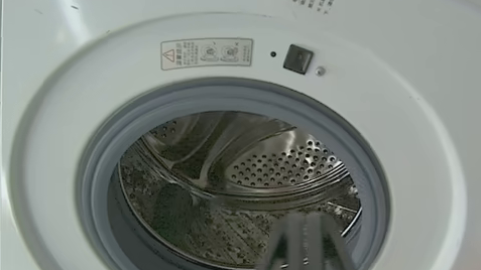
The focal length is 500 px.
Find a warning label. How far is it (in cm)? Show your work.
Location: (205, 51)
Edges: (160, 55), (252, 50)
Size in the image = √((252 - 160)² + (55 - 50)²) = 92 px
Actual size ≈ 8.0 cm
Distance = focal length × actual size / size in the image = 500 × 8.0 / 92 = 43.5 cm
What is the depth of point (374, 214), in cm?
54.0
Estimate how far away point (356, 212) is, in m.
0.56
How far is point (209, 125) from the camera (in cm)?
89.1
